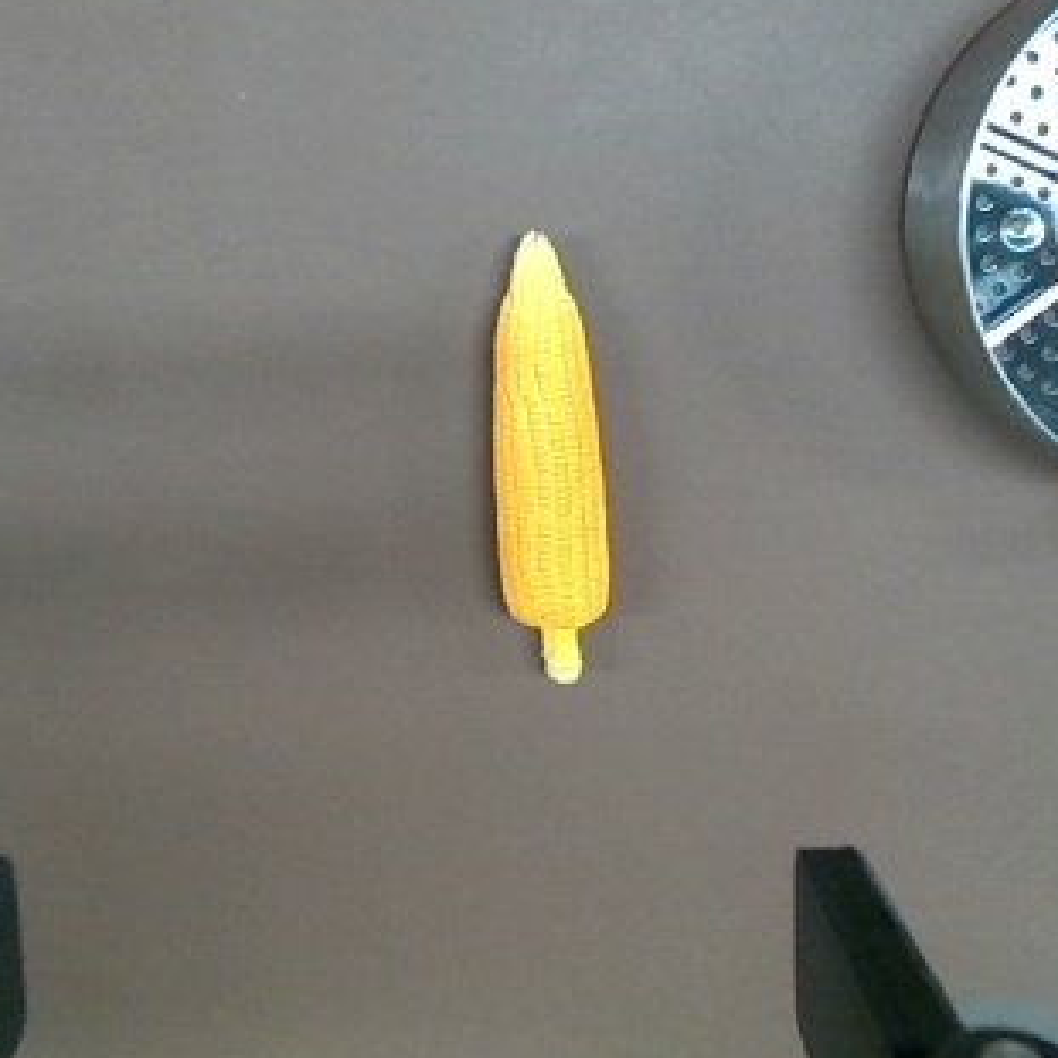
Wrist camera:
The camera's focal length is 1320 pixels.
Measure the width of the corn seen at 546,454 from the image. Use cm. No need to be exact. 5 cm.
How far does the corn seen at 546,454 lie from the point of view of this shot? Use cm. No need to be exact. 59 cm.
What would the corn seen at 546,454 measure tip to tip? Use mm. 210 mm.
